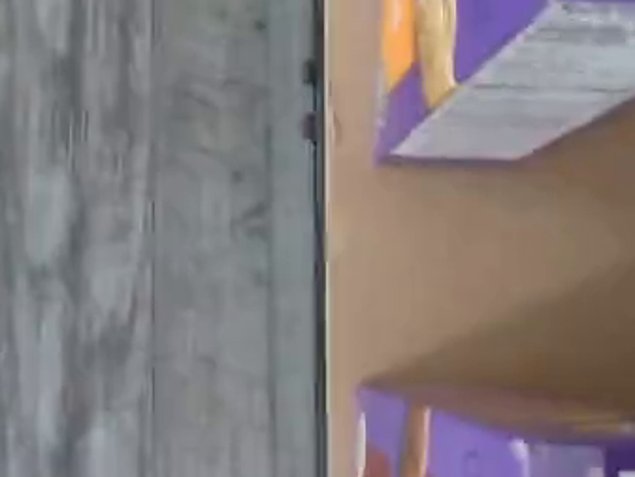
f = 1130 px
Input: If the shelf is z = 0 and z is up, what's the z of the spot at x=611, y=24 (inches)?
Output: Its height is 7.2 inches.
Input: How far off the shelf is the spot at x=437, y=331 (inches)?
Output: Its height is 0.0 inches.
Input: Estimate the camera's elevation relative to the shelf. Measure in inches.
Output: It's 15.2 inches up.
